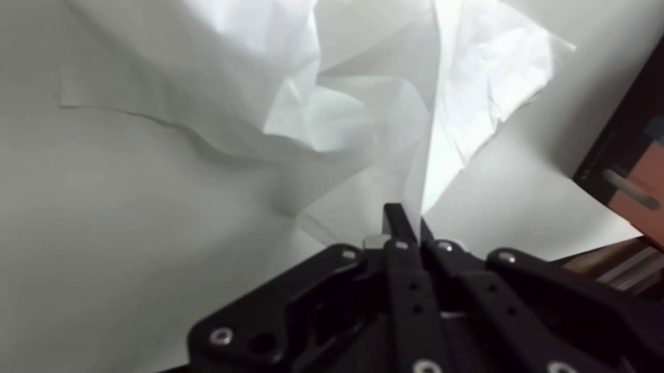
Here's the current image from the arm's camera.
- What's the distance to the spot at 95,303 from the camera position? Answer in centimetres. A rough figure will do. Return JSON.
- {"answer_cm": 26}
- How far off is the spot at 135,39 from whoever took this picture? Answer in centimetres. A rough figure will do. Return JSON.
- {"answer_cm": 17}
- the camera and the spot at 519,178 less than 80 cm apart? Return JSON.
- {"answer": true}
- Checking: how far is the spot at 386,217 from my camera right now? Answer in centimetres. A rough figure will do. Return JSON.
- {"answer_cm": 16}
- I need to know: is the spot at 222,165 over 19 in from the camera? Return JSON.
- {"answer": false}
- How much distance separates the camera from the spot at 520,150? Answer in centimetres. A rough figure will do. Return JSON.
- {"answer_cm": 31}
